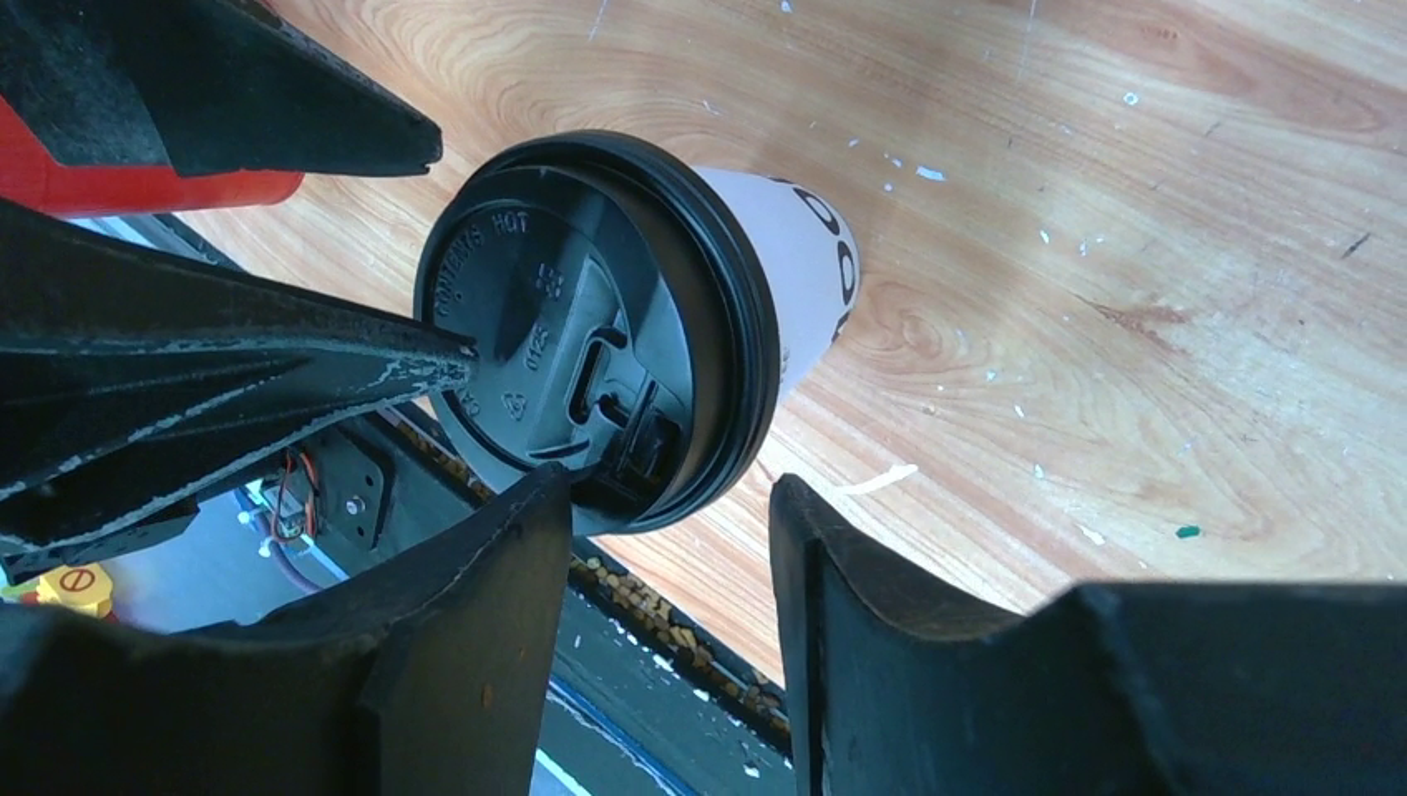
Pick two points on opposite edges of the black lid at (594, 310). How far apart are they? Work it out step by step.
Real size ≈ 8.0 cm
Endpoints: (564, 137), (633, 529)
Apparent size = √((633 − 564)² + (529 − 137)²) = 398 px
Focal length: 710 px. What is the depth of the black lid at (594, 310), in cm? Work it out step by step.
Distance from the camera = focal length × real size ÷ apparent size = 710 × 8.0 ÷ 398 = 14.3 cm
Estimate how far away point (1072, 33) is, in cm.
18.9
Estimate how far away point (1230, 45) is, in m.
0.175
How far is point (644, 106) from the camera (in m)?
0.257
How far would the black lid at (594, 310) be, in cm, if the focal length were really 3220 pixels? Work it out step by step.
Distance from the camera = focal length × real size ÷ apparent size = 3220 × 8.0 ÷ 398 = 64.7 cm
